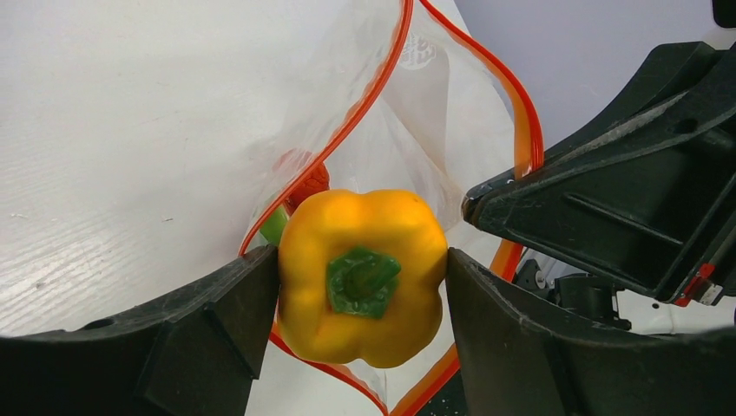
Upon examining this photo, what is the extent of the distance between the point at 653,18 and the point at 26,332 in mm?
783

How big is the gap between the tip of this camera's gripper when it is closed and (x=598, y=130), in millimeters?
111

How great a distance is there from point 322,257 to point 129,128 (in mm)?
267

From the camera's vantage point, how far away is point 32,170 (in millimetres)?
260

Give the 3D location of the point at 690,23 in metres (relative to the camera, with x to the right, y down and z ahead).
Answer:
(0.442, -0.263, 0.519)

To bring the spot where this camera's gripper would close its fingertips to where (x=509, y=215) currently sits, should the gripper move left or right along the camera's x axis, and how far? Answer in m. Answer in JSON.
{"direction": "right", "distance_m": 0.056}

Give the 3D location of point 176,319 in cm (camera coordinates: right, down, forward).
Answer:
(-4.0, 2.2, 7.6)

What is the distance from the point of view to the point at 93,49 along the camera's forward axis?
0.984ft

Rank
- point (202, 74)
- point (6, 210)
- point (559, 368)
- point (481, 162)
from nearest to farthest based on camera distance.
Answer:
point (559, 368) → point (6, 210) → point (202, 74) → point (481, 162)

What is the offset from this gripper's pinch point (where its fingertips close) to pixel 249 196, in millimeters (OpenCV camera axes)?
(-112, -32, 206)

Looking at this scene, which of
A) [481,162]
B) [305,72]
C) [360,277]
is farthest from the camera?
[481,162]

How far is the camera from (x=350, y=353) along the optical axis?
0.436ft

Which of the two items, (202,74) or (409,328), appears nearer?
(409,328)

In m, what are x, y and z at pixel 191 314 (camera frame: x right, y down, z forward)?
(-0.039, 0.022, 0.080)

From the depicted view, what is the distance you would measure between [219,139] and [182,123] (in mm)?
33

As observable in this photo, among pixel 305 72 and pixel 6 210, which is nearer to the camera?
pixel 6 210

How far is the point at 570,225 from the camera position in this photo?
14.6 centimetres

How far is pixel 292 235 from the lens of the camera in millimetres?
128

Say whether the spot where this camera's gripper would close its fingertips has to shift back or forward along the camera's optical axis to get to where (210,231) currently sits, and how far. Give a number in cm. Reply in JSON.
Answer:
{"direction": "forward", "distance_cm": 17.7}

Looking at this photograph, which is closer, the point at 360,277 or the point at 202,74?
the point at 360,277

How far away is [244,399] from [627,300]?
0.477 metres

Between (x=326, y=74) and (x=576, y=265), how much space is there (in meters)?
0.377

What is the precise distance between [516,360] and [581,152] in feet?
0.344

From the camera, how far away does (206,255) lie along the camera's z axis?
0.320 meters

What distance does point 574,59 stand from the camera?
622 millimetres

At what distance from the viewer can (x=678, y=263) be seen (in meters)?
0.145

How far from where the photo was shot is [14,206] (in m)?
0.251
